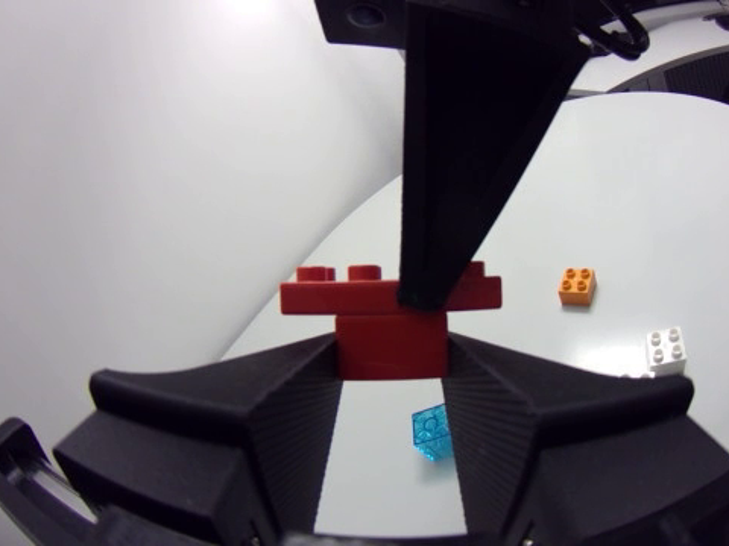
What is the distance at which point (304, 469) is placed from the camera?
65 mm

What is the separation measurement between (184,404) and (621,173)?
1.730 feet

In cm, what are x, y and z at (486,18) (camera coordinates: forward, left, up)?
(5.8, -2.7, 5.7)

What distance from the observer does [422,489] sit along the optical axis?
24.4cm

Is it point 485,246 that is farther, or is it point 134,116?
point 134,116

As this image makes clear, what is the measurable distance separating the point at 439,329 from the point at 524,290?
0.291 m

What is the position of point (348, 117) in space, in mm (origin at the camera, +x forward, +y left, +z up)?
(905, 50, 437)

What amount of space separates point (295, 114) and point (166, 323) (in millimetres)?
579

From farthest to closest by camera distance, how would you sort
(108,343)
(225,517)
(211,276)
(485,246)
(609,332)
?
1. (211,276)
2. (108,343)
3. (485,246)
4. (609,332)
5. (225,517)

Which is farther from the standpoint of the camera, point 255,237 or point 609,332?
point 255,237

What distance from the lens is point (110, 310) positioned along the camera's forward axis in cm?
52.0

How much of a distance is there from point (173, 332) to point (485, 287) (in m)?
0.673

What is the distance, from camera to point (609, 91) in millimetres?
580

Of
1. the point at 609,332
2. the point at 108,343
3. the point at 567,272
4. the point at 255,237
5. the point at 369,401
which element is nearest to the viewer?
the point at 609,332

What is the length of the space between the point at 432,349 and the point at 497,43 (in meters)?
0.084

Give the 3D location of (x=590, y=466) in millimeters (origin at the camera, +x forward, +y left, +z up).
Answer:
(33, -29, -26)

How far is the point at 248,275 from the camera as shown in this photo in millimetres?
726

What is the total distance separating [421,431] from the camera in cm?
24.9

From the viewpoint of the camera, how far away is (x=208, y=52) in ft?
2.037

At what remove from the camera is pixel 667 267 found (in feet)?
0.775

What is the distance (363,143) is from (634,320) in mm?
858

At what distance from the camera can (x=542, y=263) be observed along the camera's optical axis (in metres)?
0.357

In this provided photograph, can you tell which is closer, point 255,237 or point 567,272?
point 567,272
